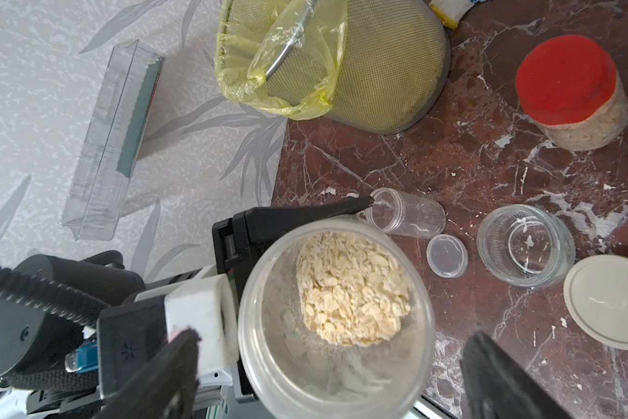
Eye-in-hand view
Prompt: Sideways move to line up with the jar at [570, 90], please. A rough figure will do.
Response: 0.20 m right

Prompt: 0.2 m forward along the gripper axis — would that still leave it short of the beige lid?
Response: no

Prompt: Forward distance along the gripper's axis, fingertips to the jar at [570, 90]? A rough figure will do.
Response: 0.20 m

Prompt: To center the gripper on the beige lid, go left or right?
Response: right

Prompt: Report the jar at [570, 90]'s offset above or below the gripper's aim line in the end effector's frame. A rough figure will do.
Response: 0.02 m up

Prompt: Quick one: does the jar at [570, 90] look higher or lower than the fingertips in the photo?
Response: higher

